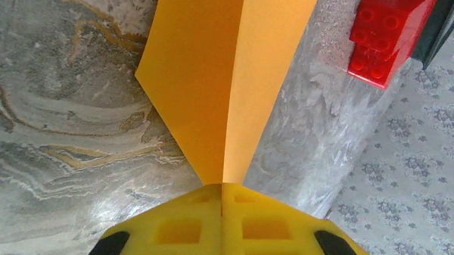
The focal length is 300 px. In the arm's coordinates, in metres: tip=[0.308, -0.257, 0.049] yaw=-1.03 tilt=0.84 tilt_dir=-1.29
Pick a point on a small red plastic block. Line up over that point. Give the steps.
Small red plastic block: pixel (392, 16)
Going straight down, the gripper lands at: (152, 144)
Error right in the picture ≈ 0.170 m
Error up in the picture ≈ 0.006 m
Picture right, in the arm's axes = (cos(yaw), sin(yaw)) = (cos(-1.03), sin(-1.03)) = (0.515, -0.857)
Picture up, in the arm's axes = (-sin(yaw), cos(yaw)) = (0.857, 0.515)
Move = error right × picture right + error up × picture up = 0.170 × (0.515, -0.857) + 0.006 × (0.857, 0.515) = (0.093, -0.143) m
Target = tip + move = (0.308, -0.257) + (0.093, -0.143) = (0.401, -0.400) m
Distance to move = √(0.093² + (-0.143)²) = 0.171 m
Lined up before the move (within 0.02 m)? 0.171 ≥ 0.02, so no
